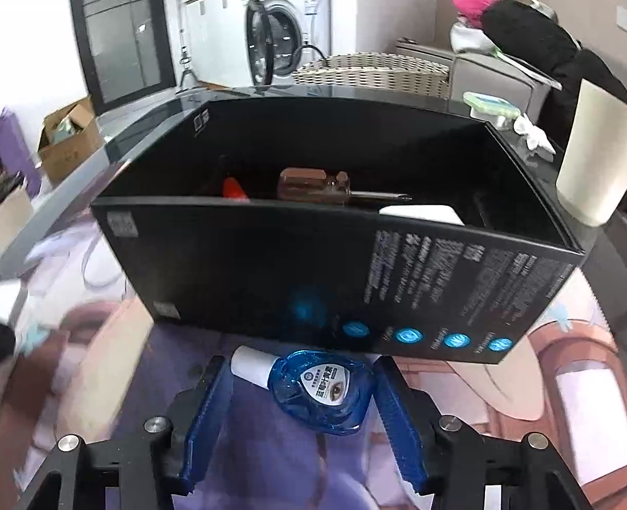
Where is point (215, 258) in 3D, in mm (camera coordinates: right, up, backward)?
(-34, -1, -105)

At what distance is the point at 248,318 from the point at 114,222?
2.66 inches

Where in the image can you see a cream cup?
[602, 157]

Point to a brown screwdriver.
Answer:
[313, 184]

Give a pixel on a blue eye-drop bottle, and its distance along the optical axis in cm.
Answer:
(322, 388), 10.2 cm

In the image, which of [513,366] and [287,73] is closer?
[513,366]

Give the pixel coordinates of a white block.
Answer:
(421,214)

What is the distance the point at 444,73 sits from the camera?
2.354 feet

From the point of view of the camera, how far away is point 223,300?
0.398 ft

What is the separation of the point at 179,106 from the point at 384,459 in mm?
573

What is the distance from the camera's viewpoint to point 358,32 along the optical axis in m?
0.922

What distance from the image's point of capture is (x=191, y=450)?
6.2 cm

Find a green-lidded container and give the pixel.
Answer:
(490, 105)

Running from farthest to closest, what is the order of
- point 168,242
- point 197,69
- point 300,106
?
point 197,69
point 300,106
point 168,242

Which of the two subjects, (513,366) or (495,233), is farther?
(513,366)

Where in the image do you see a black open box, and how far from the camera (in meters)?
(339, 259), 0.097 meters

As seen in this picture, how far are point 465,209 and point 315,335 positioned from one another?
12.3 cm

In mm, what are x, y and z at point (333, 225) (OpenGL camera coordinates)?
(6, 8, -89)

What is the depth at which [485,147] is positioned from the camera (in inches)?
6.10

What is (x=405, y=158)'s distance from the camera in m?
0.185

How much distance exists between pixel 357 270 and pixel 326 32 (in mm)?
1267

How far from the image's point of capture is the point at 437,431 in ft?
0.223

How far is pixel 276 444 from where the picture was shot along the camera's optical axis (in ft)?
0.342
